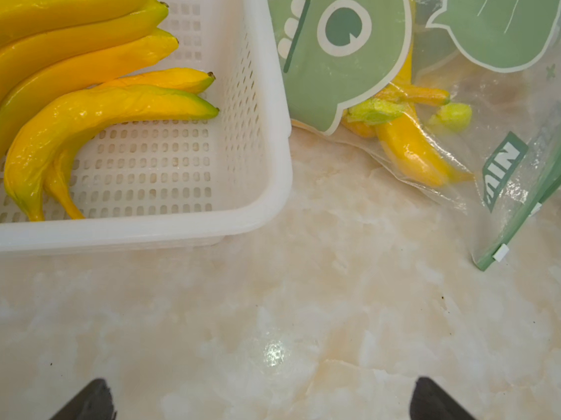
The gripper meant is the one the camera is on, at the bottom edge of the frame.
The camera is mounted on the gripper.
gripper move toward the white basket at [49, 241] (millimeters) ... 104 left, 1 up, 77 forward
